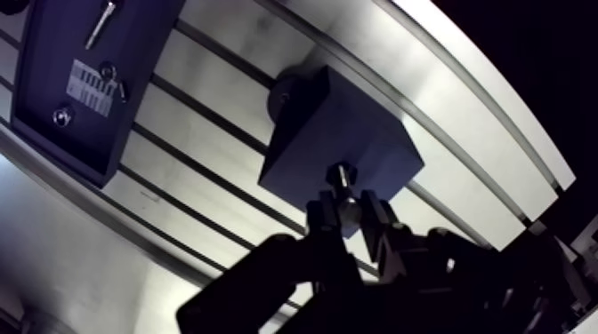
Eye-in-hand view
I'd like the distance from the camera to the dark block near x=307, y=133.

19.2 centimeters

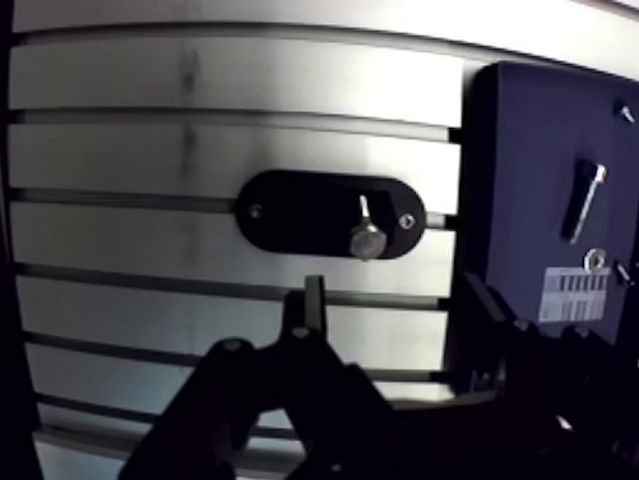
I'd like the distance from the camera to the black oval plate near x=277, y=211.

26.1 centimeters

